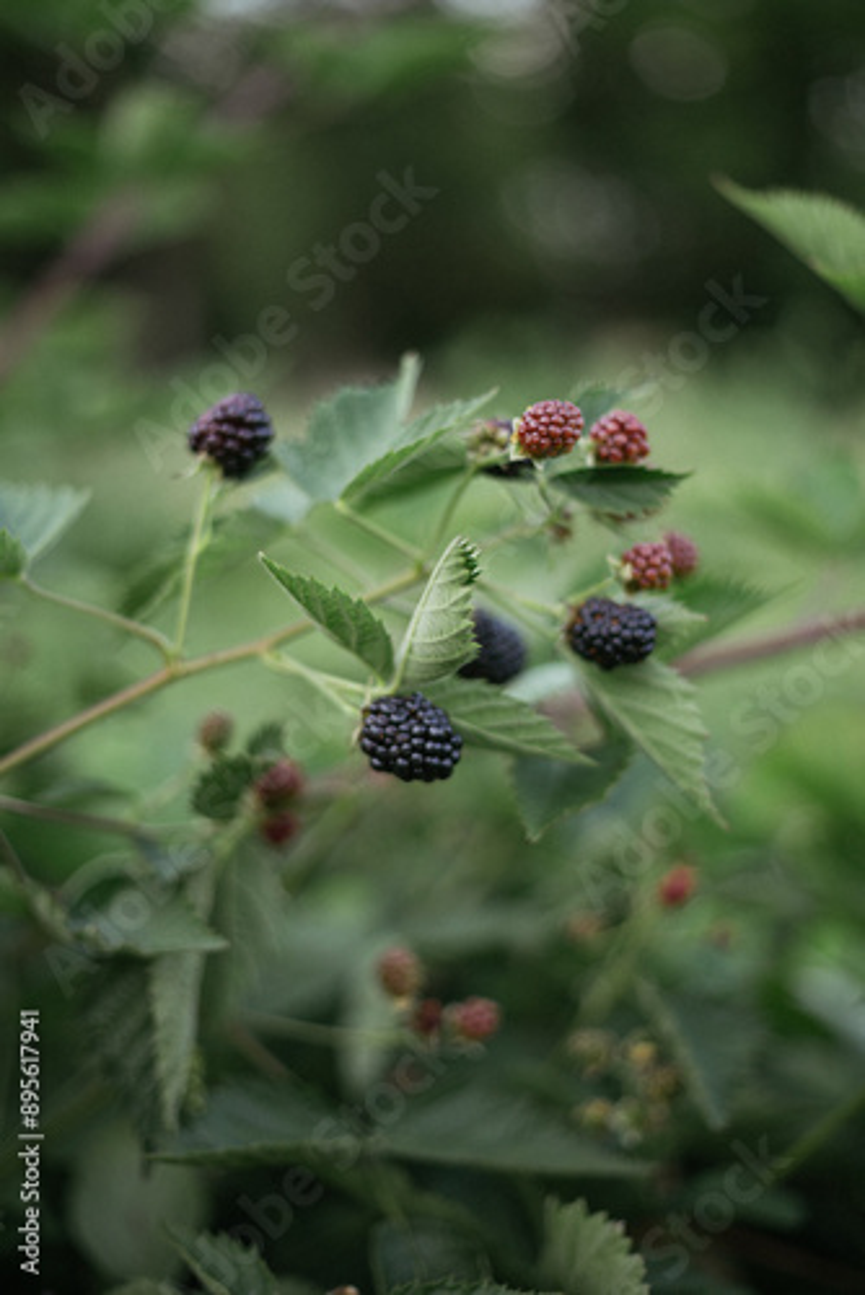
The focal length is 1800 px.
The spot at pixel (394, 716) has a depth from the camera of 37.4 centimetres.
The green stem at (192, 558) has a depth from the camera of 41.1 centimetres.
The green leaf at (174, 1026) has a depth from the camera of 40.8 centimetres.
The red berry cluster at (278, 801) has a depth from the camera of 43.6 centimetres.
The spot at pixel (389, 752) has a depth from the camera of 36.9 centimetres.
The spot at pixel (99, 902) has a depth from the camera of 44.1 centimetres.
The distance between the camera and the spot at pixel (863, 762) comes out to 62.3 centimetres.
